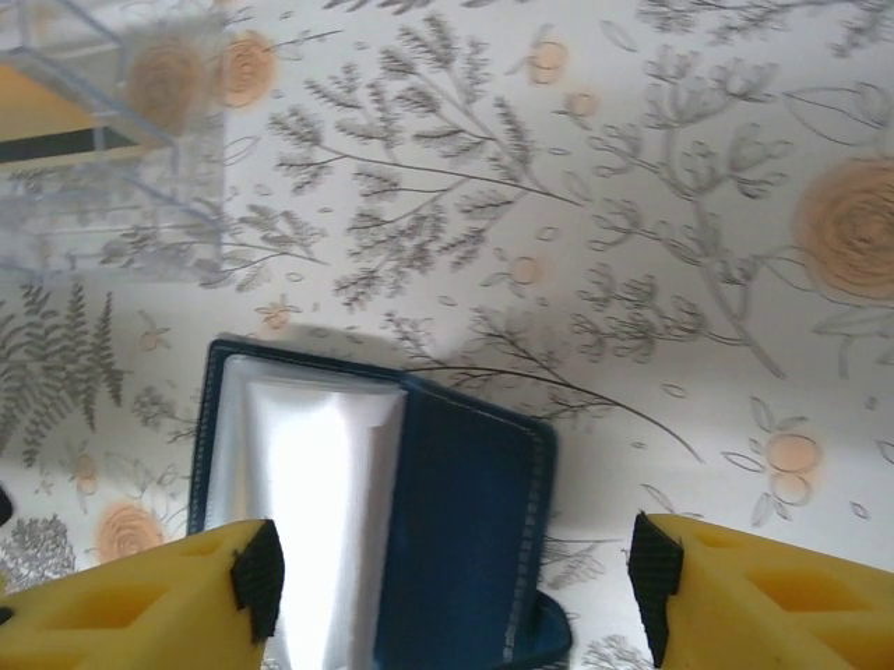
Question: If only the right half of the picture were kept, would the part of the box located at (97,152) be cropped out?
Answer: yes

Question: In standard image coordinates, is the x value of the box located at (97,152) greater than half the image width?
Answer: no

